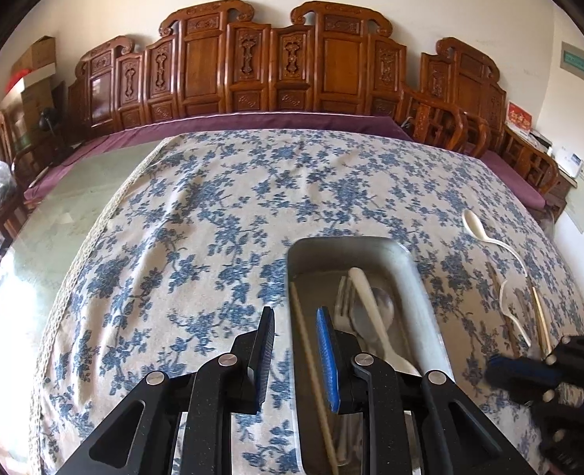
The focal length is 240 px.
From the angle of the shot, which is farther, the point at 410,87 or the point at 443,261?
the point at 410,87

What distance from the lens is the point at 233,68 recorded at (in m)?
0.976

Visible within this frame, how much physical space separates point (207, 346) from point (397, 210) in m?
0.325

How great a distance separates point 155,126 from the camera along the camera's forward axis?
1023 millimetres

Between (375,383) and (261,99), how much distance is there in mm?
1267

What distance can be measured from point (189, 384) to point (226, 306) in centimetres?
16.7

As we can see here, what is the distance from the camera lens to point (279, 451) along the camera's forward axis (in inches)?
5.29

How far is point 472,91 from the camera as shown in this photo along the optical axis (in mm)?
944

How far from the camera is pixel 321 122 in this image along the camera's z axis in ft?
3.170

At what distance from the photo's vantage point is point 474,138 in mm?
728

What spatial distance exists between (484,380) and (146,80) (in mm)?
1664

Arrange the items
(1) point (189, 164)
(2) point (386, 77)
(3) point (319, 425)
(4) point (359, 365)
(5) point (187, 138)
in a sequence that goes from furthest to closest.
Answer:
(2) point (386, 77) → (5) point (187, 138) → (1) point (189, 164) → (3) point (319, 425) → (4) point (359, 365)

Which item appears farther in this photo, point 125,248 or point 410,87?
point 410,87

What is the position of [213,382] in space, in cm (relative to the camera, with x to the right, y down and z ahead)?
(-2.6, 4.6, 6.5)

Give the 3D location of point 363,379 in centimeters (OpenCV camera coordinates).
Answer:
(2.4, 4.6, 6.7)

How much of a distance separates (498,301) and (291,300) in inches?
11.32

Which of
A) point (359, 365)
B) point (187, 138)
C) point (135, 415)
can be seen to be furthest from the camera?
point (187, 138)

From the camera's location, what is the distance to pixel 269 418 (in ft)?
0.511

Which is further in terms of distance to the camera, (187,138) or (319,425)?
(187,138)

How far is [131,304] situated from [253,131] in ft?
1.627

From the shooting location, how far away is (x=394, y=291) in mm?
241

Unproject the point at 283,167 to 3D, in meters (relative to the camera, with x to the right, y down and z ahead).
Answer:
(-0.015, -0.128, 0.430)

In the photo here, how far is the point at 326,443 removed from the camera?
136 mm
